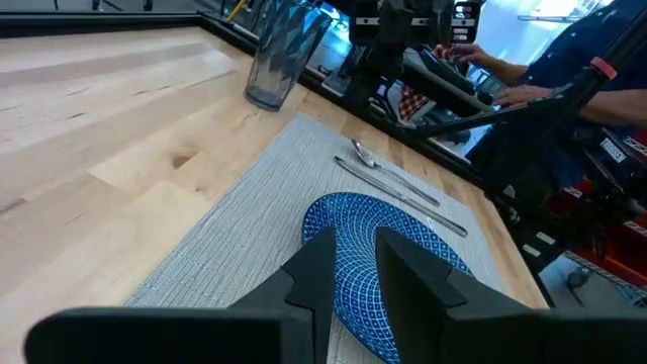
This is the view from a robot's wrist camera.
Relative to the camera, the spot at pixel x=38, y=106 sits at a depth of 30 cm.
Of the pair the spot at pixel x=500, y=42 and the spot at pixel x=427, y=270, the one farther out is the spot at pixel x=500, y=42.
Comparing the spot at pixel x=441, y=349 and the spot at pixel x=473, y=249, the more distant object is the spot at pixel x=473, y=249.
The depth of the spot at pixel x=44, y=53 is 36 cm.
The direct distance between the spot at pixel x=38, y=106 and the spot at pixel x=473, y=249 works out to 55 cm.
